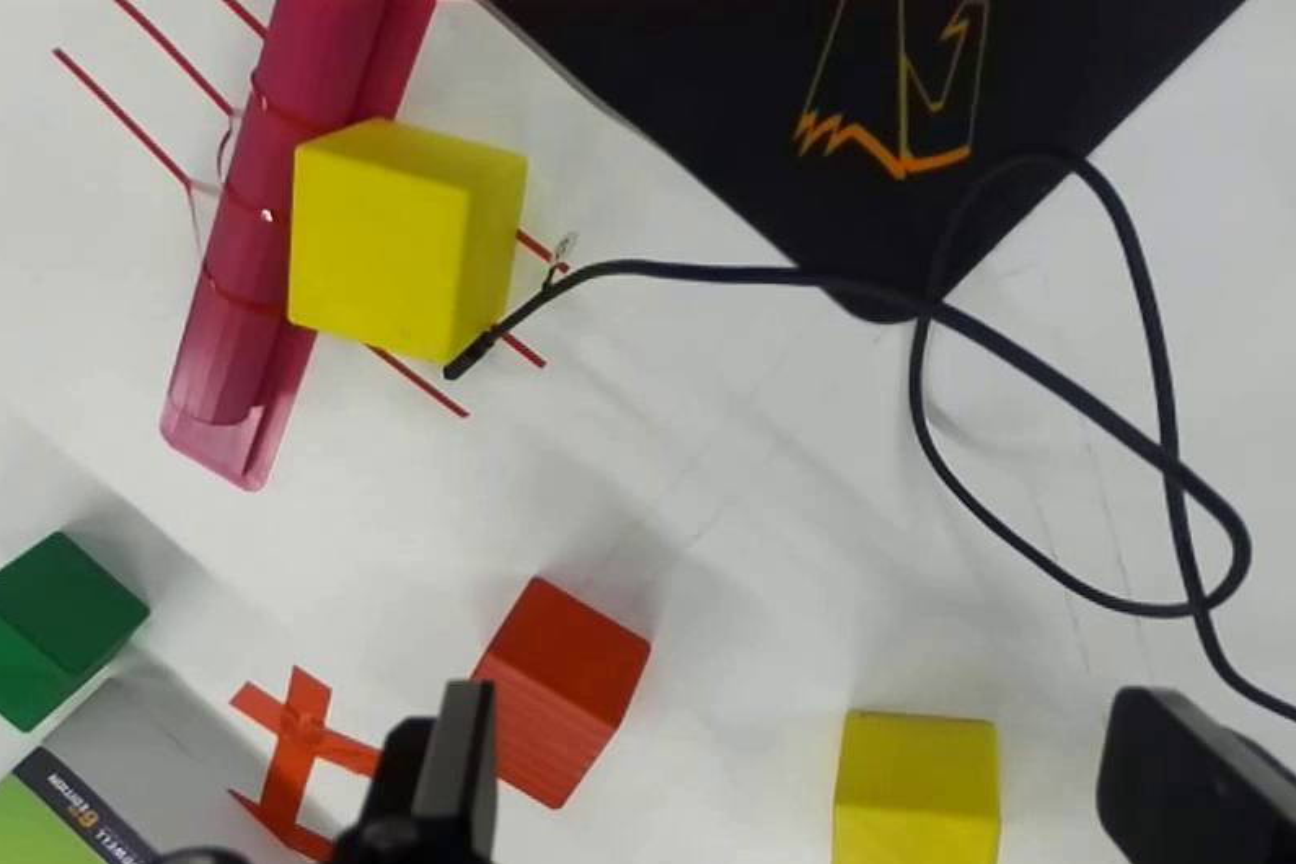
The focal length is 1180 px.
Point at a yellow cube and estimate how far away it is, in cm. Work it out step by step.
Location: (918, 819)
Edge pixels: (831, 814), (1000, 828)
Apparent size = sqrt((1000 - 831)**2 + (828 - 814)**2) = 170 px
Real size ~ 5.1 cm
Depth = focal length * real size / apparent size = 1180 * 5.1 / 170 = 35.4 cm
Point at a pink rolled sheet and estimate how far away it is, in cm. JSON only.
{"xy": [261, 246], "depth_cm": 36.9}
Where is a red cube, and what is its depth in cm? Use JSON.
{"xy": [561, 692], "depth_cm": 39.1}
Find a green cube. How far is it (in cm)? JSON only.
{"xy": [38, 630], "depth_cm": 48.0}
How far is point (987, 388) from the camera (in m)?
0.345
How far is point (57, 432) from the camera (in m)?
0.469
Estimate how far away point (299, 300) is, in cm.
34.1
